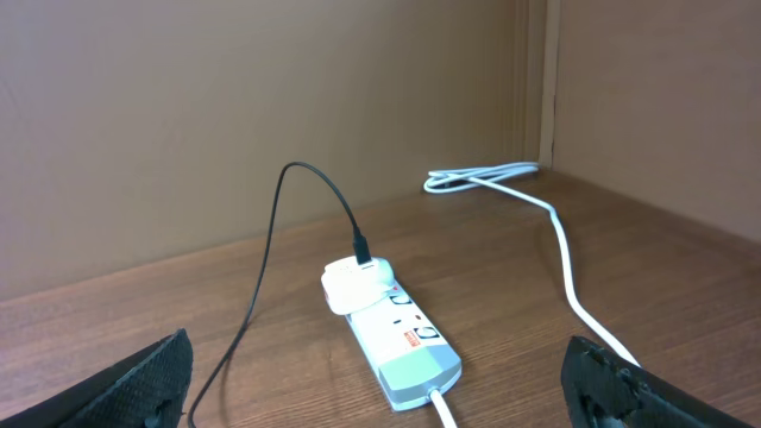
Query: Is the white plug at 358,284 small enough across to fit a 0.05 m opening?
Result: no
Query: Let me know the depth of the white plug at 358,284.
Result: I'd say 0.366 m.
